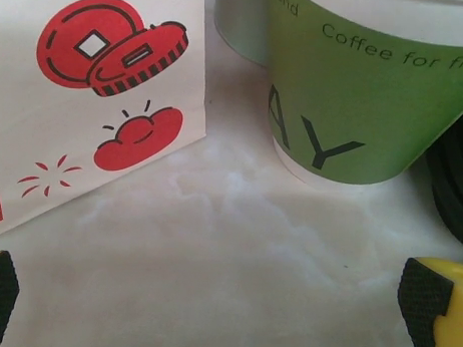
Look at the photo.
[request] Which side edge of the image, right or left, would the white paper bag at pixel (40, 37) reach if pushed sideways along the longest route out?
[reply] Right.
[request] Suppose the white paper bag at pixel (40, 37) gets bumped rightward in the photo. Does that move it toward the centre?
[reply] Yes.
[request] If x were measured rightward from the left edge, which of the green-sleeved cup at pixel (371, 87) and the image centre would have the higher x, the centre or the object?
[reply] The object.
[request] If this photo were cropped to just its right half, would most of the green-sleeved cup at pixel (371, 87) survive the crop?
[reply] Yes.
